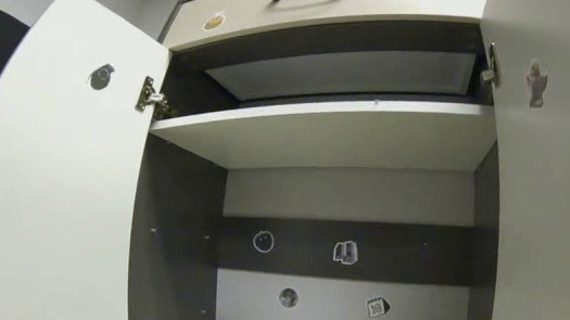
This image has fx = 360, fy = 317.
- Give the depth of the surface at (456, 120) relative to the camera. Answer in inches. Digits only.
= 15.2
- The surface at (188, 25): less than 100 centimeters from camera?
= Yes
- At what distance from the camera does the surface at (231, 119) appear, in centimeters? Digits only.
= 47.3
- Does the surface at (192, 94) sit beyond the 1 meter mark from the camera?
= No
